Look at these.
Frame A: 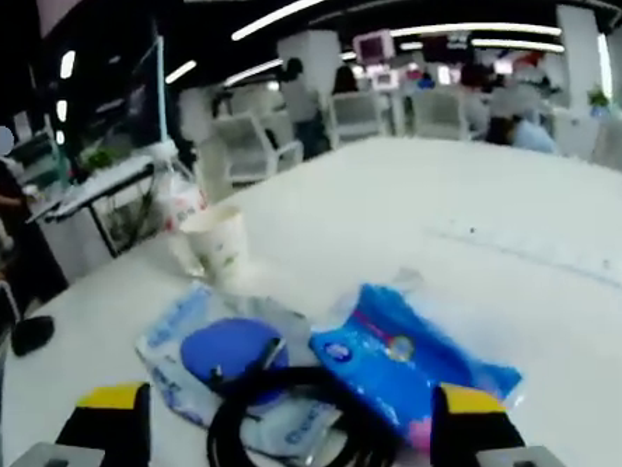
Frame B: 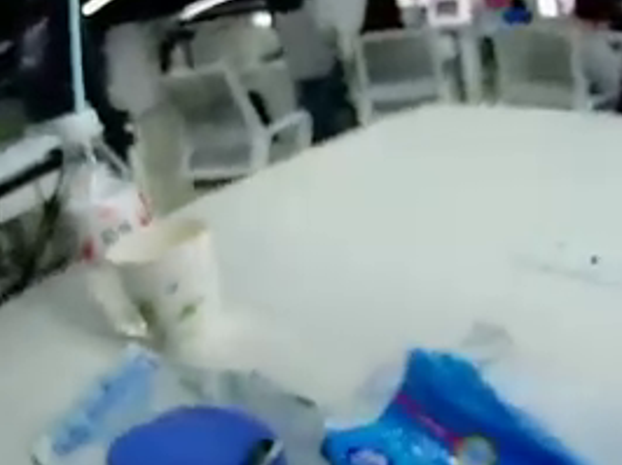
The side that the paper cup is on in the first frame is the left.
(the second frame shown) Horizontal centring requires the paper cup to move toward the right.
